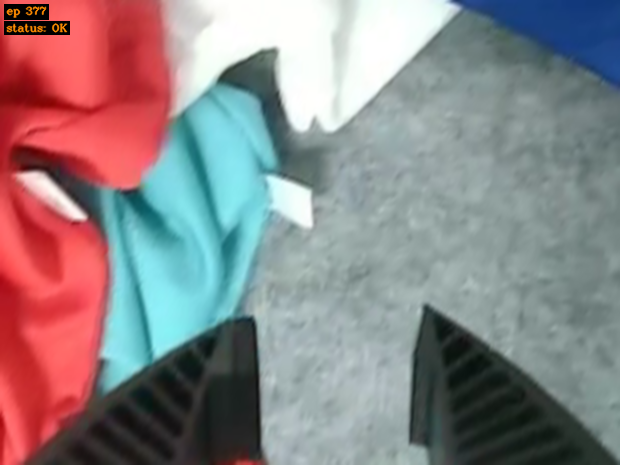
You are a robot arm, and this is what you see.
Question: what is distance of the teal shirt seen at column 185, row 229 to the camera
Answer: 22.4 cm

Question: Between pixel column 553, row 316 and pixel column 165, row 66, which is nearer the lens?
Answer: Pixel column 165, row 66

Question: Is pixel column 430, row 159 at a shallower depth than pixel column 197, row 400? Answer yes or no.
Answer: No

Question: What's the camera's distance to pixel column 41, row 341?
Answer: 22.4 cm

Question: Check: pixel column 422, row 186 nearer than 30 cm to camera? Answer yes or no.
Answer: Yes

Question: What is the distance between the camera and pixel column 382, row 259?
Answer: 24.3 cm

